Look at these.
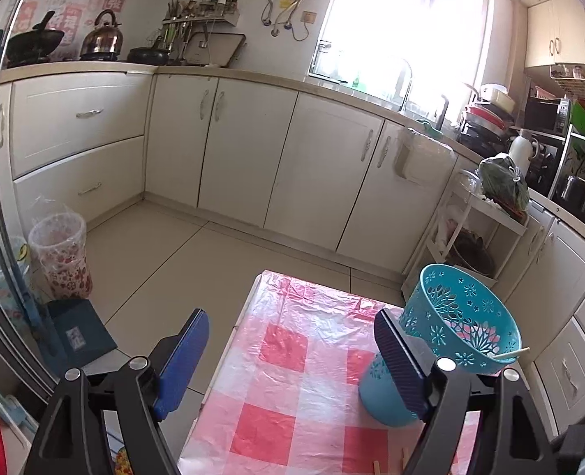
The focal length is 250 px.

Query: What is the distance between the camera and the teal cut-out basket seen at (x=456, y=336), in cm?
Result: Roughly 14.3 centimetres.
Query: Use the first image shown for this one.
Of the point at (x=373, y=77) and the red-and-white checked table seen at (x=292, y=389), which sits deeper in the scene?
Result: My answer is the point at (x=373, y=77).
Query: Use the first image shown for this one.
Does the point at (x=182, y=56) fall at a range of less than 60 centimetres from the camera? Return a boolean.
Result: false
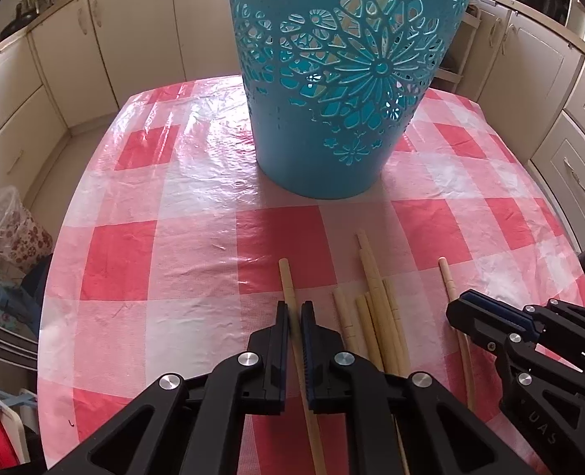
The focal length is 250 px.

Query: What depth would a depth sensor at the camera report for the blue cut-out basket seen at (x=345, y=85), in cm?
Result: I'd say 9.4 centimetres.
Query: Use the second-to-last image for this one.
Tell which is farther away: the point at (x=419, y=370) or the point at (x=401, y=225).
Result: Farther: the point at (x=401, y=225)
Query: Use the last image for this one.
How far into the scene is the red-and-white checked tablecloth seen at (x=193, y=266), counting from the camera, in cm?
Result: The depth is 13.8 centimetres.
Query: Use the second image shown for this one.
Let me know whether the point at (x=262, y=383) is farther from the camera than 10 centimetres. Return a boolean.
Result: false
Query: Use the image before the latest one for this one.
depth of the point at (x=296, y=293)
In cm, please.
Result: It's roughly 36.7 centimetres from the lens.
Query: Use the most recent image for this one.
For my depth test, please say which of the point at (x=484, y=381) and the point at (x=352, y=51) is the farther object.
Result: I'd go with the point at (x=484, y=381).
